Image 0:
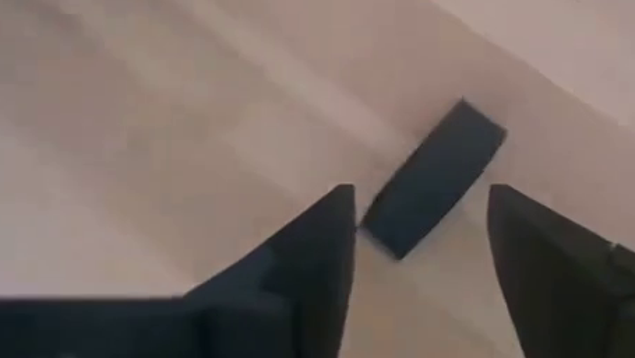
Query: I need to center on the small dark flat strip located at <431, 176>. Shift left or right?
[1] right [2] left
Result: 1
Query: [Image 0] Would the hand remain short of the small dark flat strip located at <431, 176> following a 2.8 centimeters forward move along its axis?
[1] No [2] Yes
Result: 2
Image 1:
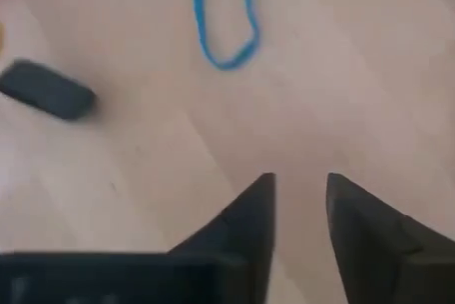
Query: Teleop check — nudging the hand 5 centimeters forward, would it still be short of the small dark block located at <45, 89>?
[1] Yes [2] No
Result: 1
